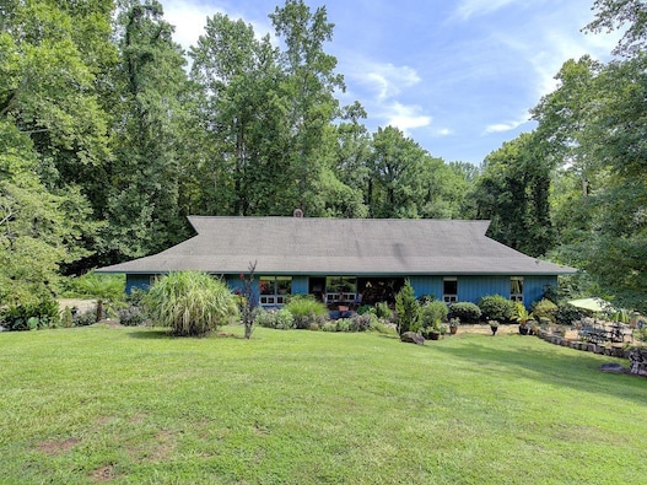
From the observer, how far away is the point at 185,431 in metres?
4.14

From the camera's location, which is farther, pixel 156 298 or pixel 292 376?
pixel 156 298

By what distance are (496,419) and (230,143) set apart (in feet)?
98.5

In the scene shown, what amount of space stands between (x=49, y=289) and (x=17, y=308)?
268cm

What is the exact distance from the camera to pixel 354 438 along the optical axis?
13.5ft

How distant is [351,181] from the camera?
3513cm

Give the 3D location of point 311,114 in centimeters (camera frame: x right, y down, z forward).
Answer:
(-90, -972, 2793)

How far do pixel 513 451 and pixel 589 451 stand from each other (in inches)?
39.1

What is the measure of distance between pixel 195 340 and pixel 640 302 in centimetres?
1237

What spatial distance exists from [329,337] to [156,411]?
751cm

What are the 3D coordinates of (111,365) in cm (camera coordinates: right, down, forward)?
(-375, 217, 662)

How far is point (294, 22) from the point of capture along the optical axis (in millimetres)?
27817

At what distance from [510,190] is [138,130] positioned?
31.2m

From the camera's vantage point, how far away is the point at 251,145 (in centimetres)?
3013

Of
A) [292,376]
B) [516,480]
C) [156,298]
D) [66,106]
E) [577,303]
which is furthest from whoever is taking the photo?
[66,106]

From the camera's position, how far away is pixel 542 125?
2694 centimetres

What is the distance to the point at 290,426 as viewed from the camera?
14.2 feet

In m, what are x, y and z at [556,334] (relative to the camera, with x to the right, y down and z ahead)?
(9.89, 3.89, 15.24)

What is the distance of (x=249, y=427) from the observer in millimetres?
4269

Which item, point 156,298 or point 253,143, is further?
point 253,143

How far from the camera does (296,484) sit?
10.9 feet

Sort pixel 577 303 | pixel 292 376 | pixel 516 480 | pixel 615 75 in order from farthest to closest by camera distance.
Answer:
pixel 577 303, pixel 615 75, pixel 292 376, pixel 516 480

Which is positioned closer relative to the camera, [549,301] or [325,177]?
[549,301]
